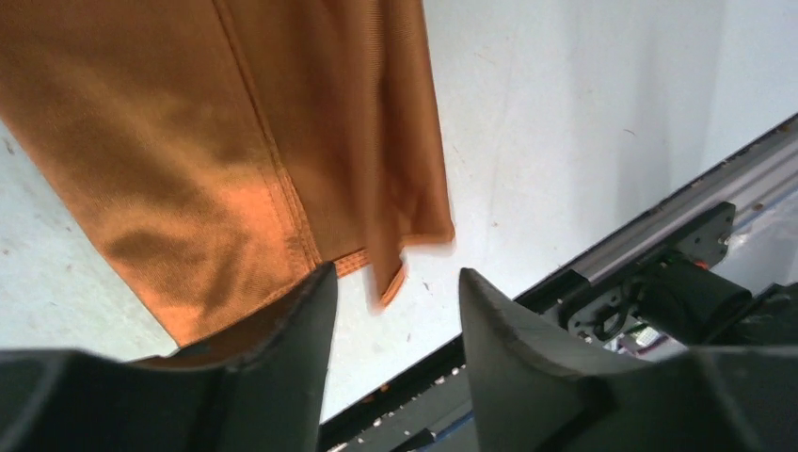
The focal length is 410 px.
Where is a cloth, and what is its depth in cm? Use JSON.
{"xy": [223, 121], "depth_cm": 16.4}
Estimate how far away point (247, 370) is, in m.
0.062
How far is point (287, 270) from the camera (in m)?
0.203
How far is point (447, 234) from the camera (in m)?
0.234
